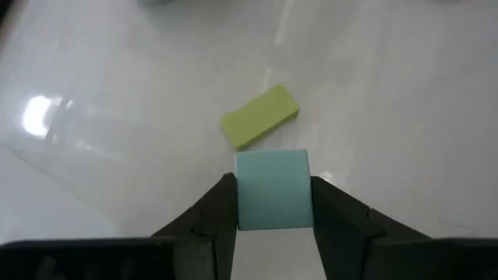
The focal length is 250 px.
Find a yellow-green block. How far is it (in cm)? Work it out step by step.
Pixel: (272, 108)
Opposite edges: (226, 136), (291, 97)
Size in the image = sqrt((291 - 226)^2 + (136 - 97)^2) = 76 px
True size: about 6.4 cm
Depth = focal length * true size / size in the image = 250 * 6.4 / 76 = 21.1 cm
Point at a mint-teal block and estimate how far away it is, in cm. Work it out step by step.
Pixel: (272, 171)
Opposite edges: (272, 151), (276, 228)
Size in the image = sqrt((276 - 272)^2 + (228 - 151)^2) = 77 px
True size: about 2.9 cm
Depth = focal length * true size / size in the image = 250 * 2.9 / 77 = 9.4 cm
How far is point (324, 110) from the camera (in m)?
0.22
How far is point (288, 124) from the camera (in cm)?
21.7
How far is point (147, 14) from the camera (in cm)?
25.6
